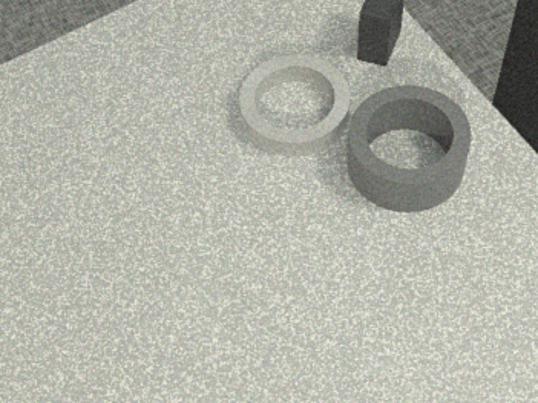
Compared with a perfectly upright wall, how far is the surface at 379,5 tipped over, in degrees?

approximately 90°

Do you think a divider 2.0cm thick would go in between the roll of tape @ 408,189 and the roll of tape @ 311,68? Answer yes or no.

no

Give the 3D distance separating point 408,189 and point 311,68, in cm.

approximately 17.0cm

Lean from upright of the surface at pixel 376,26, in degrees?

approximately 0°

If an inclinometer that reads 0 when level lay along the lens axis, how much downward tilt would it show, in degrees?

approximately 58°

